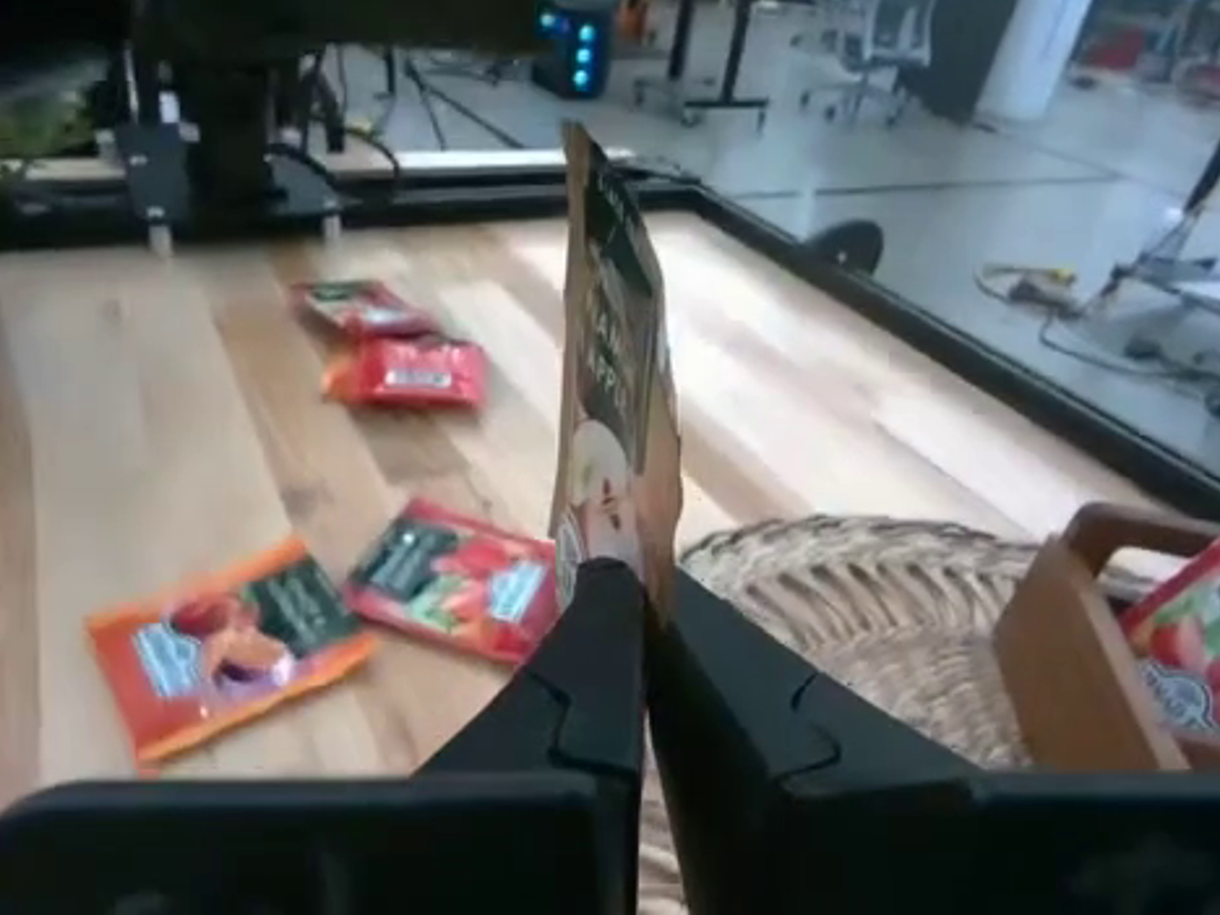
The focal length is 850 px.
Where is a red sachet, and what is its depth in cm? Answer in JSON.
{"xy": [394, 371], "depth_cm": 41.2}
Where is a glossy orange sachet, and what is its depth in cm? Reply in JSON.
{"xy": [246, 639], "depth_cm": 27.6}
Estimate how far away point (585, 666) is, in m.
0.08
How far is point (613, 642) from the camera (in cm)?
8.2
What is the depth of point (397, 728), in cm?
25.8
